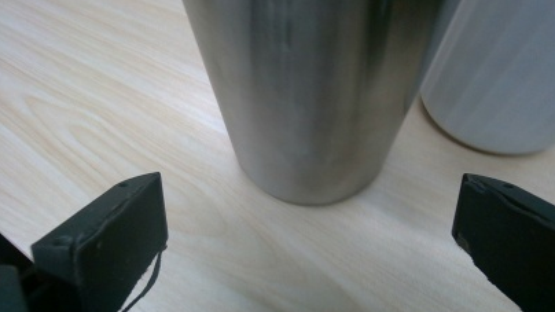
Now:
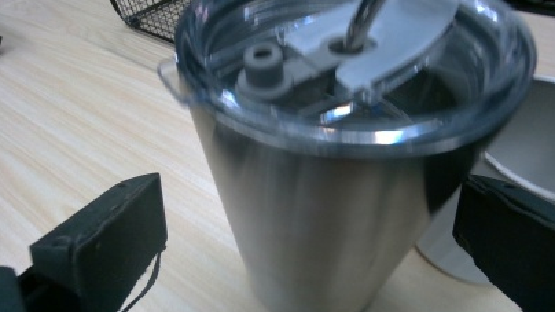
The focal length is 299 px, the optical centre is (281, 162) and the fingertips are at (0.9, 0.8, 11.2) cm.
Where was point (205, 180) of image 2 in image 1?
[196, 70]
